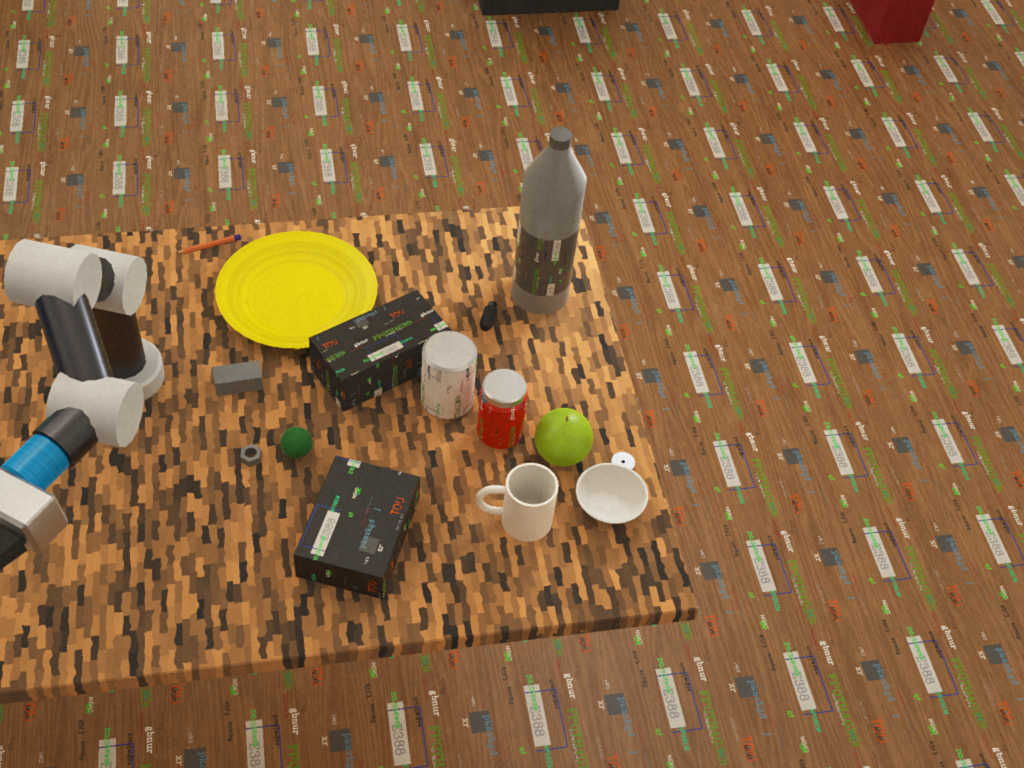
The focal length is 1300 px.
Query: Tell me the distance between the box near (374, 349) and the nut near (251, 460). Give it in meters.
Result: 0.23 metres
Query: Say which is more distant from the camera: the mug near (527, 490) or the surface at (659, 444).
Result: the surface at (659, 444)
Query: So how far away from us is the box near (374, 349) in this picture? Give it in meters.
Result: 1.79 metres
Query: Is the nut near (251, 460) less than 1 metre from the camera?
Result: no
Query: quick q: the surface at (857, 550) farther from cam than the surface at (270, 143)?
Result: no
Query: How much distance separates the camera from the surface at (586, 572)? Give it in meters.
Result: 1.67 metres
